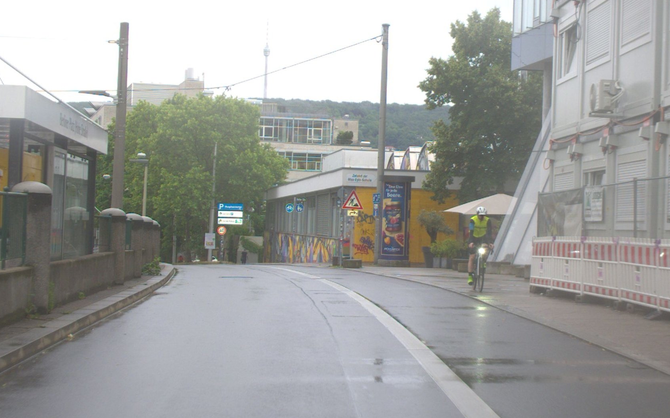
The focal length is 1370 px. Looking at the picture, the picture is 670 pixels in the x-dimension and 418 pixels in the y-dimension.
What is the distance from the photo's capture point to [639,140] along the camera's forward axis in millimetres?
21647

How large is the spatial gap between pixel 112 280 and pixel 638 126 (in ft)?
29.9

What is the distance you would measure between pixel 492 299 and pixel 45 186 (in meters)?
9.54

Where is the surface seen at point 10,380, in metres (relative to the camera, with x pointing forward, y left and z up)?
(11.93, 2.82, -1.48)

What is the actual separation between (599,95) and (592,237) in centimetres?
261

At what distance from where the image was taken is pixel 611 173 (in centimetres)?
2405

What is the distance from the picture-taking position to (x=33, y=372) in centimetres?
1228

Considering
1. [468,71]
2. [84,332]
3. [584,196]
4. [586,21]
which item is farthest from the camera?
[468,71]

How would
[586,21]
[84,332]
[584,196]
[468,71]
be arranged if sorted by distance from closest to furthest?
[84,332], [584,196], [586,21], [468,71]

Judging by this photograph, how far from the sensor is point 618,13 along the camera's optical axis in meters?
23.2

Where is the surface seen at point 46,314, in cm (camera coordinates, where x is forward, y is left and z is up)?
(1646, 347, -127)

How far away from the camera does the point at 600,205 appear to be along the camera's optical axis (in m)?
23.8

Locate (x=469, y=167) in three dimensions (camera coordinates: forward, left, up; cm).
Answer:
(6291, -622, 192)

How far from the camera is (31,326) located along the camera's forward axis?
49.6 ft

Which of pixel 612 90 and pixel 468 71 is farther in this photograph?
pixel 468 71

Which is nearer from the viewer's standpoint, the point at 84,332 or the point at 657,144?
the point at 84,332

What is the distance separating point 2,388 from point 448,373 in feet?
12.7

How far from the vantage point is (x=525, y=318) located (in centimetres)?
1926

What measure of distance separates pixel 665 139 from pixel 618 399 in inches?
401

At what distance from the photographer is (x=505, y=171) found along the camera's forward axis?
61.3 meters

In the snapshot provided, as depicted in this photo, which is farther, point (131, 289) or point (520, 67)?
point (520, 67)

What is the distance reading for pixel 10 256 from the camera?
15264mm

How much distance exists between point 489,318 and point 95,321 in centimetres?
565
